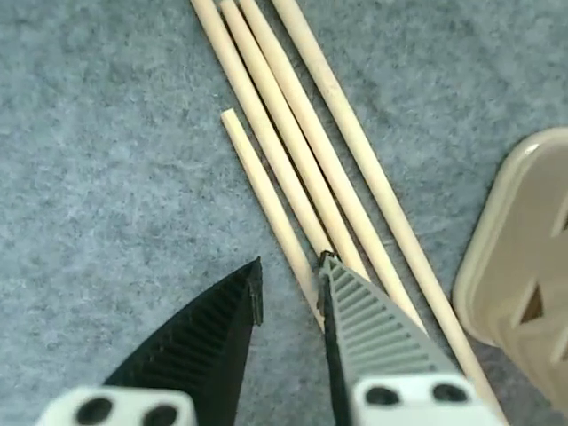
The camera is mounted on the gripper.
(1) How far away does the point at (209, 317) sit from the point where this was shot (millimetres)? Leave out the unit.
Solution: 100
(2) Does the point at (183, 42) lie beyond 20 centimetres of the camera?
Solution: no
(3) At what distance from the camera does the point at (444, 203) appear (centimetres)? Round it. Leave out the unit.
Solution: 13
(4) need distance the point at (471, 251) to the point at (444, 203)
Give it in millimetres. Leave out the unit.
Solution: 18
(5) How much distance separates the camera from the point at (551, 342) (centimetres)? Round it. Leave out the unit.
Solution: 9
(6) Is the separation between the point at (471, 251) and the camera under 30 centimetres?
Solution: yes
